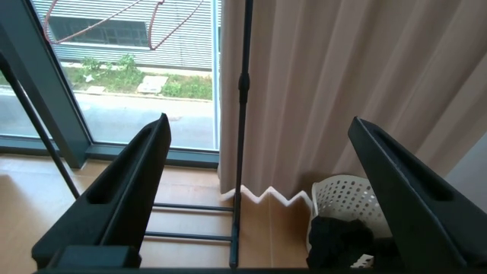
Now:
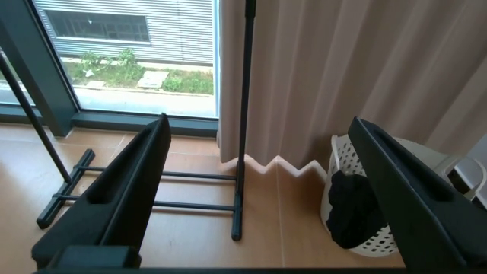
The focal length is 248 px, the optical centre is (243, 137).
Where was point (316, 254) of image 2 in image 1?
out of view
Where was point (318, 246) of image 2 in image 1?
hidden
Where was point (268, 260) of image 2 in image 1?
out of view
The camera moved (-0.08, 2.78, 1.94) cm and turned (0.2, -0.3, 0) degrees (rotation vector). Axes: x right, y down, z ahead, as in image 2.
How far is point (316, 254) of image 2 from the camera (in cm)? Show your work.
Match in image 1: out of view, so can't triangulate
Depth by eye ≈ 112.0 cm
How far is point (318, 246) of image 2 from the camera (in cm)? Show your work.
Match in image 1: hidden, so can't triangulate
Depth by eye ≈ 114.7 cm
